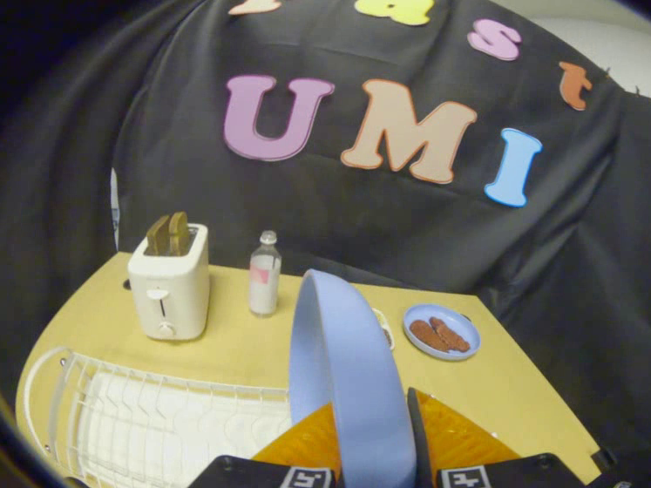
Looking at the point at (x=566, y=334) and the point at (x=166, y=390), what sits nearer the lens is the point at (x=166, y=390).
Measured point to point, the point at (x=536, y=253) and the point at (x=166, y=390) are 1288 millimeters apart.
The depth of the point at (x=285, y=426) is 317 millimeters.
The range from the camera to the point at (x=536, y=253) is 939 millimeters.
When the point at (x=484, y=125) and the point at (x=186, y=229) are compared by distance to the camera, the closer is the point at (x=186, y=229).
